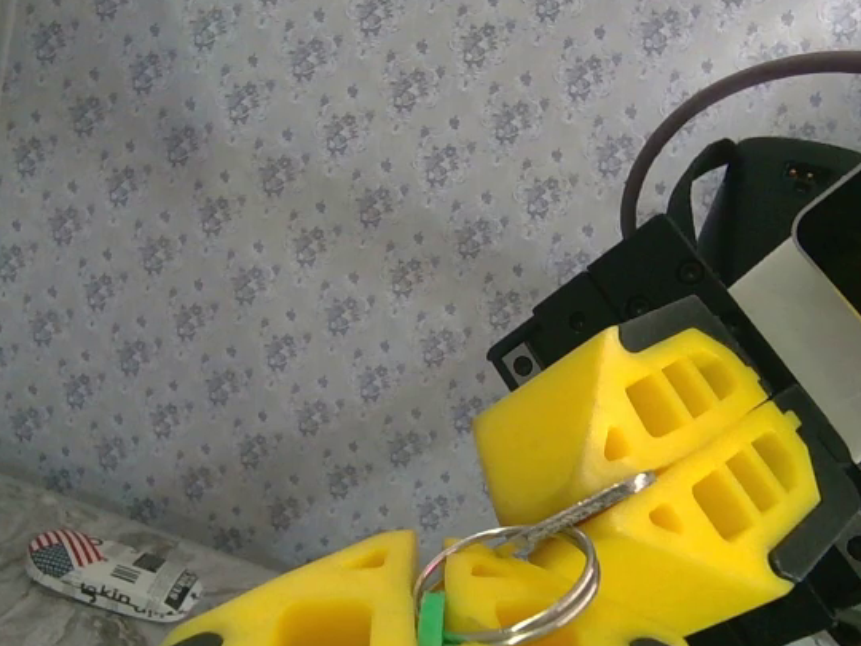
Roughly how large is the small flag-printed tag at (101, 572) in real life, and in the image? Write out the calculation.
Actual span ≈ 16.2 cm
Edges: (29, 551), (197, 601)
Span in the image = sqrt((197 - 29)^2 + (601 - 551)^2) = 175 px
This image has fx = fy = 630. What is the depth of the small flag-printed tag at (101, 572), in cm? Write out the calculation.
Distance from the camera = focal length * actual span / span in the image = 630 * 16.2 / 175 = 58.3 cm
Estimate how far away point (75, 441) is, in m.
0.787
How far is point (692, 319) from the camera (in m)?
0.129
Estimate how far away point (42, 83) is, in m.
0.710
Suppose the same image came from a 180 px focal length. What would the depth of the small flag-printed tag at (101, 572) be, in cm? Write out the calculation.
Distance from the camera = focal length * actual span / span in the image = 180 * 16.2 / 175 = 16.7 cm
